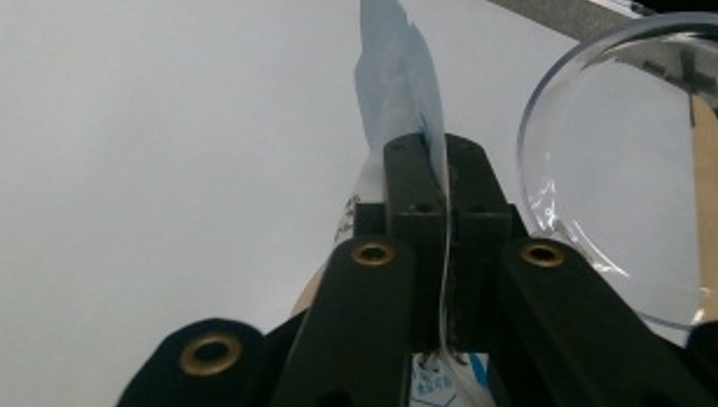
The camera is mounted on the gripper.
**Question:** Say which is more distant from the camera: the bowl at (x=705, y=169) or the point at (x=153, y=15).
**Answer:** the bowl at (x=705, y=169)

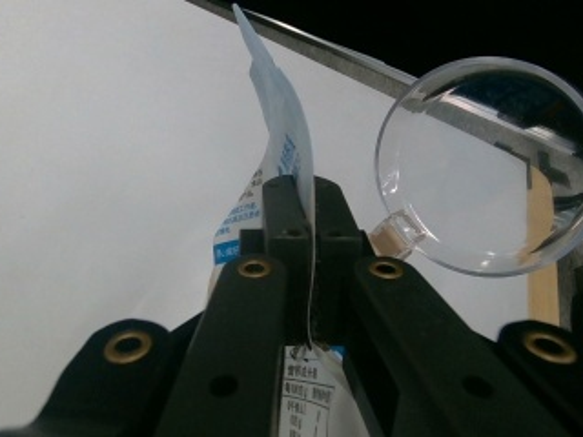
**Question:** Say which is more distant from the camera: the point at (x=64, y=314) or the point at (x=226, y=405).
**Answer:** the point at (x=64, y=314)

